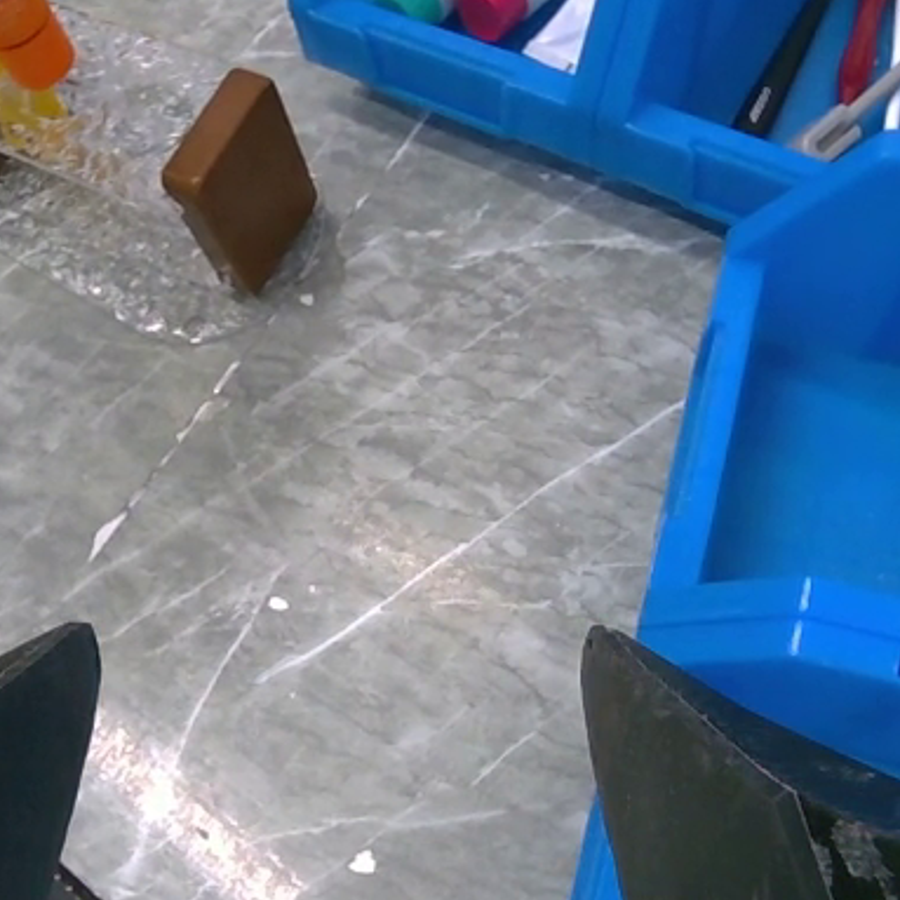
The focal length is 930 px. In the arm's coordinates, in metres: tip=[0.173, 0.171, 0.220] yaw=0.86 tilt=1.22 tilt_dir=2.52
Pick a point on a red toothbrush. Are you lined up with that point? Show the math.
Red toothbrush: pixel (858, 57)
Going straight down, the gripper lands at: (483, 764)
Gap right in the picture ≈ 0.173 m
Gap up in the picture ≈ 0.290 m
Picture right, in the arm's axes = (cos(yaw), sin(yaw)) = (cos(0.86), sin(0.86)) = (0.652, 0.758)
Picture up, in the arm's axes = (-sin(yaw), cos(yaw)) = (-0.758, 0.652)
Move = gap right × picture right + gap up × picture up = 0.173 × (0.652, 0.758) + 0.290 × (-0.758, 0.652) = (-0.107, 0.320) m
New position = tip + move = (0.173, 0.171) + (-0.107, 0.320) = (0.066, 0.491) m
Length of the move = √((-0.107)² + 0.320²) = 0.337 m
Lined up (within 0.02 m)? 0.337 ≥ 0.02, so no
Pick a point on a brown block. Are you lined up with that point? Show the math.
Brown block: pixel (238, 175)
Going straight down, the gripper lands at: (483, 764)
Gap right in the picture ≈ -0.082 m
Gap up in the picture ≈ 0.225 m
Picture right, in the arm's axes = (cos(yaw), sin(yaw)) = (cos(0.86), sin(0.86)) = (0.652, 0.758)
Picture up, in the arm's axes = (-sin(yaw), cos(yaw)) = (-0.758, 0.652)
Move = gap right × picture right + gap up × picture up = -0.082 × (0.652, 0.758) + 0.225 × (-0.758, 0.652) = (-0.224, 0.085) m
New position = tip + move = (0.173, 0.171) + (-0.224, 0.085) = (-0.051, 0.256) m
Length of the move = √((-0.224)² + 0.085²) = 0.240 m
Lined up (within 0.02 m)? 0.240 ≥ 0.02, so no
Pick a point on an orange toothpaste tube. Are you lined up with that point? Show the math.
Orange toothpaste tube: pixel (8, 8)
Going straight down, the gripper lands at: (483, 764)
Gap right in the picture ≈ -0.154 m
Gap up in the picture ≈ 0.266 m
Picture right, in the arm's axes = (cos(yaw), sin(yaw)) = (cos(0.86), sin(0.86)) = (0.652, 0.758)
Picture up, in the arm's axes = (-sin(yaw), cos(yaw)) = (-0.758, 0.652)
Move = gap right × picture right + gap up × picture up = -0.154 × (0.652, 0.758) + 0.266 × (-0.758, 0.652) = (-0.302, 0.057) m
New position = tip + move = (0.173, 0.171) + (-0.302, 0.057) = (-0.129, 0.228) m
Length of the move = √((-0.302)² + 0.057²) = 0.307 m
Lined up (within 0.02 m)? 0.307 ≥ 0.02, so no
